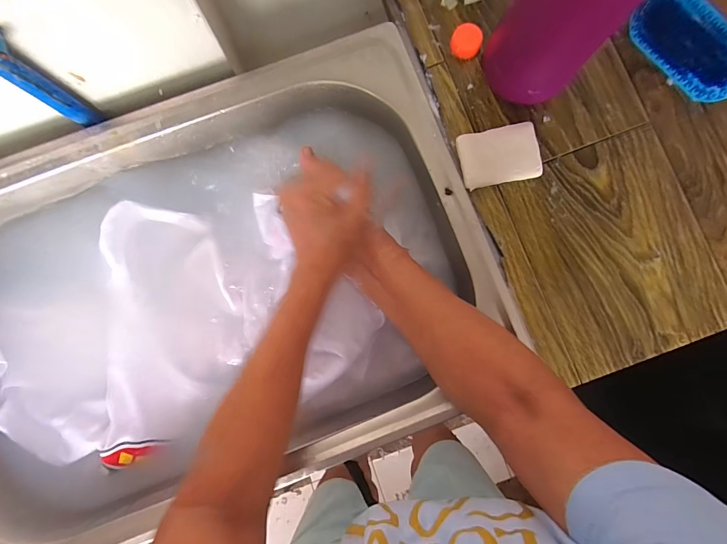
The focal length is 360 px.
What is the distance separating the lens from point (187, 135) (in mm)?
390

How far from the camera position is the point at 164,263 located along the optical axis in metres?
0.409

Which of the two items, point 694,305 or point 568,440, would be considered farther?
point 694,305

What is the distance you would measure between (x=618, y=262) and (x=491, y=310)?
14.0 cm

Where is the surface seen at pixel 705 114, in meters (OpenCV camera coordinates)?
(0.354, -0.163, 0.372)

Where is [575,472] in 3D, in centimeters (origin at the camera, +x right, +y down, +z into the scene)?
(12.8, 12.1, 21.7)

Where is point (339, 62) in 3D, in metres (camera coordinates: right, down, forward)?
(-0.025, -0.221, 0.378)

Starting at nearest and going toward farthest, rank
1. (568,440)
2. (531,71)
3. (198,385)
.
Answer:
(568,440)
(531,71)
(198,385)

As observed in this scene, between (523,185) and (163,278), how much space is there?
1.328 feet

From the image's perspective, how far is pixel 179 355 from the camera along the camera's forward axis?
0.402 meters

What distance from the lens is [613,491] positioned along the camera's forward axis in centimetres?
19.0

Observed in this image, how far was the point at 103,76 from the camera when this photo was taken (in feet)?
1.167

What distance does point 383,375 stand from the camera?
0.400 m

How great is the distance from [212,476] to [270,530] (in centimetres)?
100.4

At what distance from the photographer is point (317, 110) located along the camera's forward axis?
416 mm

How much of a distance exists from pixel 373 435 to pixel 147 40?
1.423 feet

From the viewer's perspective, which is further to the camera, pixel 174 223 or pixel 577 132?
pixel 174 223

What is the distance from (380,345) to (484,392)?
0.133 meters

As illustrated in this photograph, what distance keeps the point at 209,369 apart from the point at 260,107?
0.293m

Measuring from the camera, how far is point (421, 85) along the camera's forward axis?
0.374 metres

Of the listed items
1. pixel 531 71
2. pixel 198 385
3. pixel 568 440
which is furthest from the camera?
pixel 198 385

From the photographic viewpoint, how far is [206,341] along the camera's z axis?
401mm
